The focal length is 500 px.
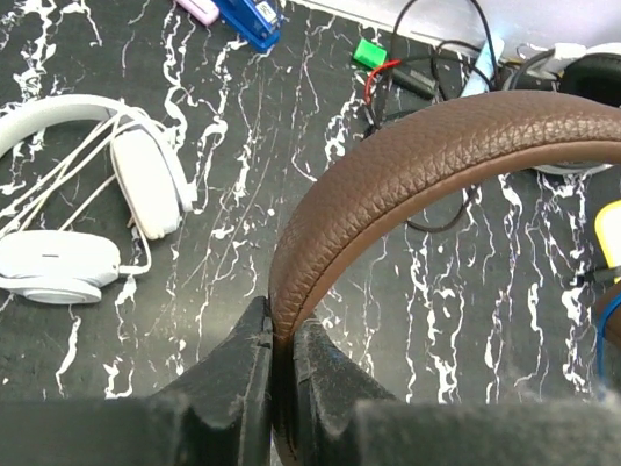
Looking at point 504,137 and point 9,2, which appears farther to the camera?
point 9,2

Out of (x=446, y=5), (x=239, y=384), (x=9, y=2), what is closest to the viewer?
(x=239, y=384)

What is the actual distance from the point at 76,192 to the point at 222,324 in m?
0.179

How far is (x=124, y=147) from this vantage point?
0.400 m

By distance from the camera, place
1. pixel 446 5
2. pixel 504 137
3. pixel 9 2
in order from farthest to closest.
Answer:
pixel 446 5 → pixel 9 2 → pixel 504 137

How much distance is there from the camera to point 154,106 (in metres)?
0.494

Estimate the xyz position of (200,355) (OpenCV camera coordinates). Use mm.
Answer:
(-99, 109, 442)

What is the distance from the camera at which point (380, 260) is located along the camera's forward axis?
0.521m

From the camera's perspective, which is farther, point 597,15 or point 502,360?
point 597,15

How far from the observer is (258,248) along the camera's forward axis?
1.593 feet

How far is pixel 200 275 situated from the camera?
0.461m

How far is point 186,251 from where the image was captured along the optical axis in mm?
464

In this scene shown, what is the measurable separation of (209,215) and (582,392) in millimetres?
445

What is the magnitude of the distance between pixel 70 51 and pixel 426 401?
19.24 inches

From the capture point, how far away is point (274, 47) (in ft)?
1.821

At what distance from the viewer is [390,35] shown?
0.606 metres

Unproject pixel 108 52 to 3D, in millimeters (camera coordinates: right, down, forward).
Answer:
(-200, -178, 494)

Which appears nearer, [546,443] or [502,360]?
[546,443]

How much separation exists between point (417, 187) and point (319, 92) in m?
0.473

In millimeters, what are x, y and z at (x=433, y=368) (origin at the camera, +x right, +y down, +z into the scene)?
(124, 137, 507)

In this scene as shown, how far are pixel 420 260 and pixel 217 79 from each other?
0.933 feet

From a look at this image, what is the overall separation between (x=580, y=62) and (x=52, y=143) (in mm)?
588

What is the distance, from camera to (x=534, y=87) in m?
0.655
